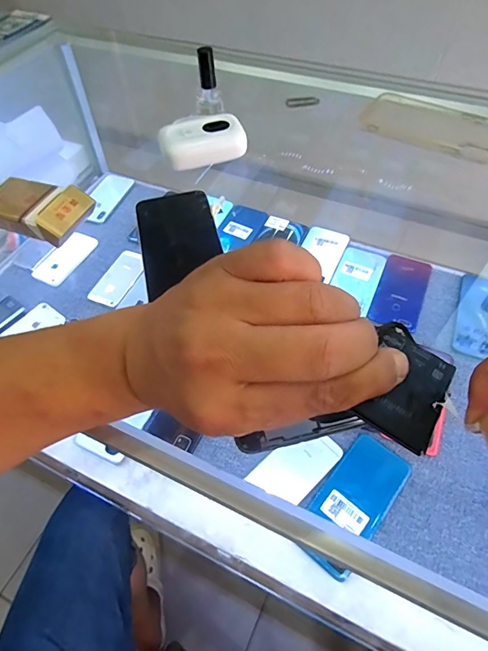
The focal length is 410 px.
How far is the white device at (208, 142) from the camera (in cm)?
42.6
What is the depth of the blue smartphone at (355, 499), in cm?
48.9
